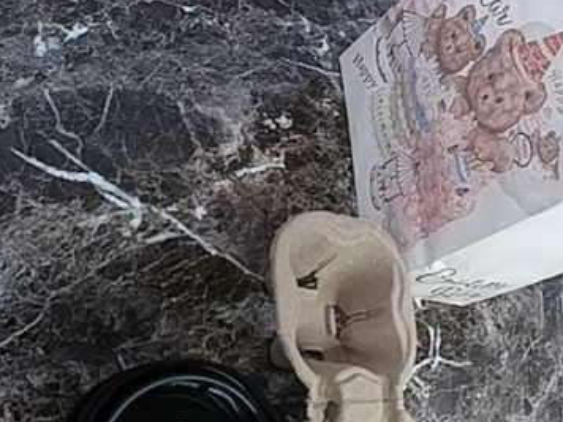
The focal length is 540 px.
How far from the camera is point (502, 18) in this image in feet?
1.00

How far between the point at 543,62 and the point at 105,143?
0.835 ft

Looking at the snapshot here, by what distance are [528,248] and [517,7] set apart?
0.474 feet

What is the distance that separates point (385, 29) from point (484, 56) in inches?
4.54

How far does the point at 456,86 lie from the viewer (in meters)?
0.33

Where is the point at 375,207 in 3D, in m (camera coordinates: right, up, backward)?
(0.067, 0.002, -0.383)

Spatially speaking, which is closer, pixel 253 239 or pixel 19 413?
pixel 19 413

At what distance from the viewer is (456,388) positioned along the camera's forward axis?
391 mm

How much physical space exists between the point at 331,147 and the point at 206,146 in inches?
4.29

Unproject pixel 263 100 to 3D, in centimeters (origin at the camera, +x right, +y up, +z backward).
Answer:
(-1.2, 7.9, -38.6)

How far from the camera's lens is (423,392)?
0.37 meters

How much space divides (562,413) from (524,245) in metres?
0.28

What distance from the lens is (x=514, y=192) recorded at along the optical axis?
28.3cm

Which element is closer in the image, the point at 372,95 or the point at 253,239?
the point at 253,239

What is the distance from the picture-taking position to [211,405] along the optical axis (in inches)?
8.45

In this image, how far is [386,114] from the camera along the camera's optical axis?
0.39 m

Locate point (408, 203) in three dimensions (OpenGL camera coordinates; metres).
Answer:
(0.085, 0.005, -0.356)

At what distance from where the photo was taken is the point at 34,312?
9.49 inches

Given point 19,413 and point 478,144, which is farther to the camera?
point 478,144

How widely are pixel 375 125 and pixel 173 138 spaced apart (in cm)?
15.7

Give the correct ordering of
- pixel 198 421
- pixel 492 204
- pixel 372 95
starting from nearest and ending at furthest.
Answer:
pixel 198 421, pixel 492 204, pixel 372 95

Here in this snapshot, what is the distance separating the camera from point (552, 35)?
0.887 ft

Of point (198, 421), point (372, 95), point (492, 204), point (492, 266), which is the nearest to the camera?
point (198, 421)
